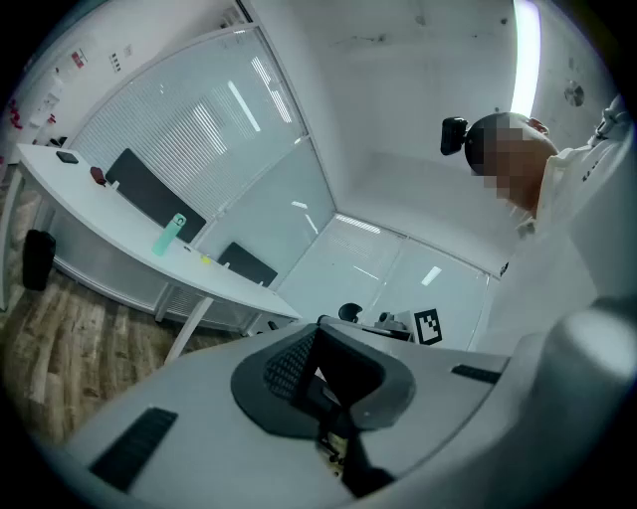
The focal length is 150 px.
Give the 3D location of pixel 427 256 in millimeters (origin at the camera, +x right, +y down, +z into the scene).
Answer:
(1384, 60, 1654)

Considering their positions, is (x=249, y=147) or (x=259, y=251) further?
(x=259, y=251)

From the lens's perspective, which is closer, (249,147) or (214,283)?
(214,283)

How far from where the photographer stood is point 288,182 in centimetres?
153.6

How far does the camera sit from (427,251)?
5.538ft

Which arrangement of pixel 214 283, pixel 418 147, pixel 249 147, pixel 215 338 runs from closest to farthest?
1. pixel 214 283
2. pixel 249 147
3. pixel 215 338
4. pixel 418 147

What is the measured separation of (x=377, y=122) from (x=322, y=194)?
5.027ft

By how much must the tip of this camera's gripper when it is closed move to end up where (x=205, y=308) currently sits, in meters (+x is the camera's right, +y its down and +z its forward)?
(-0.693, 0.292, 0.649)

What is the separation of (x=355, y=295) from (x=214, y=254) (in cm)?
158.1

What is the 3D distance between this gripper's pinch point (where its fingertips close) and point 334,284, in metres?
1.816

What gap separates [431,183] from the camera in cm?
207.6

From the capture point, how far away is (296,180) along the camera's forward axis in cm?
160.2

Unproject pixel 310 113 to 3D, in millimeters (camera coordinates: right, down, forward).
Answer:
(-86, -1512, 1289)

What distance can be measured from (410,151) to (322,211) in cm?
175.9

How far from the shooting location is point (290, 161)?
1436mm

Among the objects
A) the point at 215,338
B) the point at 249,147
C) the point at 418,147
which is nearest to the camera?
the point at 249,147

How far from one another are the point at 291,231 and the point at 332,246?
25.67 inches

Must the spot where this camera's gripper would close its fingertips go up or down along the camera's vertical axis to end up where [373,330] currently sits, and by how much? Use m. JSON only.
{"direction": "down", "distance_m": 0.049}

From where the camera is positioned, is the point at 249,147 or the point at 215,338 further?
the point at 215,338

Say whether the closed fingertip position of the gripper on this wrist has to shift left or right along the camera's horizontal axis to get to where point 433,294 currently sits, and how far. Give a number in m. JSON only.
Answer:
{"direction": "right", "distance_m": 1.317}

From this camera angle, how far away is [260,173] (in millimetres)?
1259

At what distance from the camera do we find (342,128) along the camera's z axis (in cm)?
173.5

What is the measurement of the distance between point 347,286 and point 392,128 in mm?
2490

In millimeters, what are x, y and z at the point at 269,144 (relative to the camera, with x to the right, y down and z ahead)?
(-455, -1009, 1191)

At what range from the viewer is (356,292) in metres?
1.745

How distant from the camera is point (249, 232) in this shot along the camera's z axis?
1.429 metres

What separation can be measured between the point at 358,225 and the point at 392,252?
25.57 inches
